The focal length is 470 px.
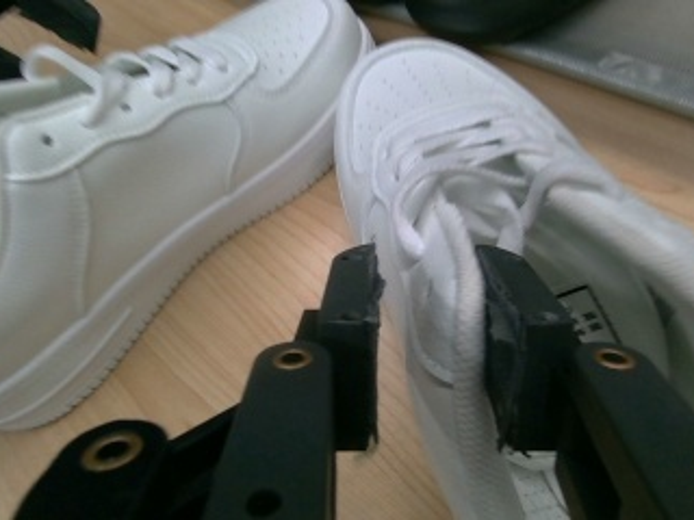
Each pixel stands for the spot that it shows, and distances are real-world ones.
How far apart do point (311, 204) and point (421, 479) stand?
0.481 feet

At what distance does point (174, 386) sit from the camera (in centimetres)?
22.4

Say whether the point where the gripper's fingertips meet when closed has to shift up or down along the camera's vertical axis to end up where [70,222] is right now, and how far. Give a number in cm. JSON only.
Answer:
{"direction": "up", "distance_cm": 2.1}

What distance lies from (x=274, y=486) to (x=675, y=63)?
0.948ft

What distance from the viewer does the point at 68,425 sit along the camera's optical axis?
0.751 ft

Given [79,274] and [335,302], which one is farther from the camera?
[79,274]

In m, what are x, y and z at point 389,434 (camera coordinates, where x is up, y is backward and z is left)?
(-0.070, -0.187, -0.017)

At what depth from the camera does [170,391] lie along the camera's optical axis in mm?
223

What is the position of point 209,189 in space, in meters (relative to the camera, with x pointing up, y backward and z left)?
(0.033, -0.224, 0.063)

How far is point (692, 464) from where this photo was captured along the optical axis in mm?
48

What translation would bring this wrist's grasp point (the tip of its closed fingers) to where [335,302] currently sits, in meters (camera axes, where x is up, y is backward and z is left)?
(-0.001, 0.029, 0.020)

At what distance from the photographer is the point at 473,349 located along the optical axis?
0.086 meters

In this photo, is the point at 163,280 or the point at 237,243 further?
the point at 237,243

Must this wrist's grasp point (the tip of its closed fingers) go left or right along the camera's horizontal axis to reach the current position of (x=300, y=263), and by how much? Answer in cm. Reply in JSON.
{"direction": "left", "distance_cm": 4.1}

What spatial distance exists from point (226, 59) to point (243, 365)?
0.457 feet

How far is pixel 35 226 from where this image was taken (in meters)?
0.179

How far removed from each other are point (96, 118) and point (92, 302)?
7.7 cm

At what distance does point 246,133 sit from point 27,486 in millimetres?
184

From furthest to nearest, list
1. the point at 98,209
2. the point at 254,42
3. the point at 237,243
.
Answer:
the point at 237,243 > the point at 254,42 > the point at 98,209

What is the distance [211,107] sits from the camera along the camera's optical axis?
209 mm

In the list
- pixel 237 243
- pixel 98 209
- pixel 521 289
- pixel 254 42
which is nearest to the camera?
pixel 521 289

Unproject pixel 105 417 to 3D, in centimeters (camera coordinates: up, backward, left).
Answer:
(-7.2, -22.5, 11.0)

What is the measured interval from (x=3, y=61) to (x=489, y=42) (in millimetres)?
234

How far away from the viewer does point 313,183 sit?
262mm

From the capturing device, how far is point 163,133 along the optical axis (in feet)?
0.653

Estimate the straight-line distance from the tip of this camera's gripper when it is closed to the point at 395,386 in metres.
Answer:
0.096

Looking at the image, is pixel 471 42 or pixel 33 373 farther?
pixel 471 42
